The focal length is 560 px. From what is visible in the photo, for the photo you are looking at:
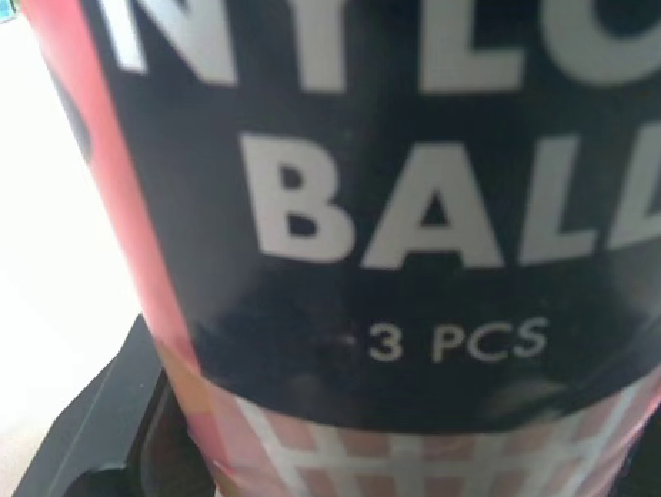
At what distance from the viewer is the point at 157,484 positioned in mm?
59

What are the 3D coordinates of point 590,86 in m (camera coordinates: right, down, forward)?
(0.018, -0.011, 0.038)

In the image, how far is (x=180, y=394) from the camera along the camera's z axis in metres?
0.060

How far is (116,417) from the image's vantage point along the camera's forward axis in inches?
2.33

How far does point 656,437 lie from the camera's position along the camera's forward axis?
0.208ft

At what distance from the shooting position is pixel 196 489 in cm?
6.8

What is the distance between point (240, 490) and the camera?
0.062m

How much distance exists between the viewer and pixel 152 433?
59 millimetres

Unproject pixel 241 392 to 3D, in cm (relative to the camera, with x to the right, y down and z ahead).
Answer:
(-0.8, 1.3, 5.2)

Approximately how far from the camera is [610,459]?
5.8 cm

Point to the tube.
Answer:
(434, 214)
